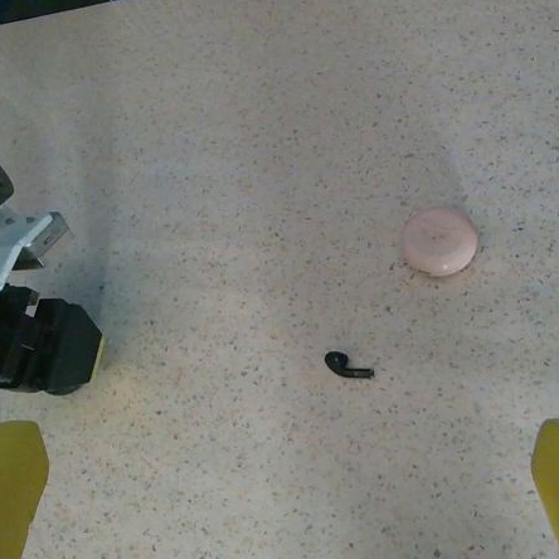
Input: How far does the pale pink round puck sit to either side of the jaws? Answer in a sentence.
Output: The lateral shift required before the jaws line up with the pale pink round puck is 10.1 centimeters to the right.
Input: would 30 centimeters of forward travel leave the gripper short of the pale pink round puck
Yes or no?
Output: no
